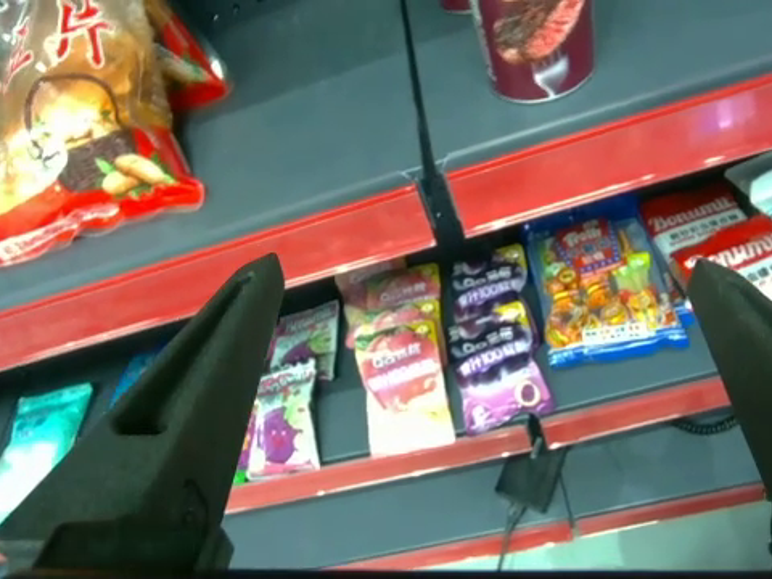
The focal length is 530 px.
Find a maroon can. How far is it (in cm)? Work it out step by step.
Pixel: (534, 31)
Endpoints: (484, 51), (592, 51)
Apparent size = 592 - 484 = 108 px
Actual size ≈ 6.1 cm
Depth = focal length · actual size / apparent size = 530 · 6.1 / 108 = 29.9 cm
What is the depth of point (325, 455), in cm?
71.6
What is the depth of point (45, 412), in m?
0.868
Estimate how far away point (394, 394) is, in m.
0.691
